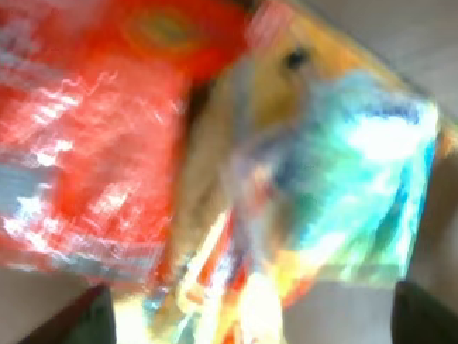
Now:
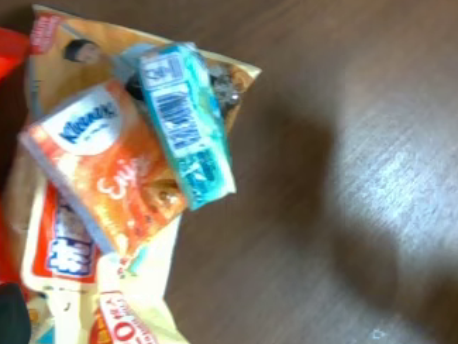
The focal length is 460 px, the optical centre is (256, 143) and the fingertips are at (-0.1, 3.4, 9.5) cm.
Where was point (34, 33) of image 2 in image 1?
[255, 20]
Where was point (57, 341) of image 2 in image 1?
[193, 343]
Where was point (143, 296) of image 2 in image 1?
[265, 325]
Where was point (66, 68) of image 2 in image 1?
[278, 86]
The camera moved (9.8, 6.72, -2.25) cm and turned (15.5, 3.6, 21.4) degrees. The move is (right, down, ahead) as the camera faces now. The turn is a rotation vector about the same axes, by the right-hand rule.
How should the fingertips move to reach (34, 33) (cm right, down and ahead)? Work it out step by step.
In image 1: (255, 20)
Lens distortion: small
Without the rotation = (255, 20) rotated by (-15.5, -3.6, -21.4) degrees = (206, 158)
Disparity in x = 206 - 34 = 172 px
Pixels from centre = 206 - 256 = -50 px
Depth = (focal length * move right - pixels from centre * move ahead) / disparity = (460 * 9.8 - (-50) * (-2.25)) / 172 = (4508 - 112.5) / 172 = 4395.5 / 172 = 25.6 cm
Right of the camera ~ -12.5 cm
Down from the camera ~ -6.2 cm
From the fingertips = (right, down, depth) - fingertips = (-12.5, -6.2, 25.6) - (-0.1, 3.4, 9.5) = (-12.4, -9.6, 16.1) cm
Would the fingertips close on that exact spot? no
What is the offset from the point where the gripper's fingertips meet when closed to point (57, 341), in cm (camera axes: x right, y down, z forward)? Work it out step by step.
In image 1: (193, 343)
Lens distortion: small
Without the rotation = (193, 343) rotated by (-15.5, -3.6, -21.4) degrees = (268, 532)
Disparity in x = 268 - 57 = 211 px
Pixels from centre = 268 - 256 = 12 px
Depth = (focal length * move right - pixels from centre * move ahead) / disparity = (460 * 9.8 - 12 * (-2.25)) / 211 = (4508 - (-27)) / 211 = 4535 / 211 = 21.5 cm
Right of the camera ~ -9.4 cm
Down from the camera ~ 9.4 cm
From the fingertips = (right, down, depth) - fingertips = (-9.4, 9.4, 21.5) - (-0.1, 3.4, 9.5) = (-9.3, 6.0, 12.0) cm
Would the fingertips close on that exact spot? no
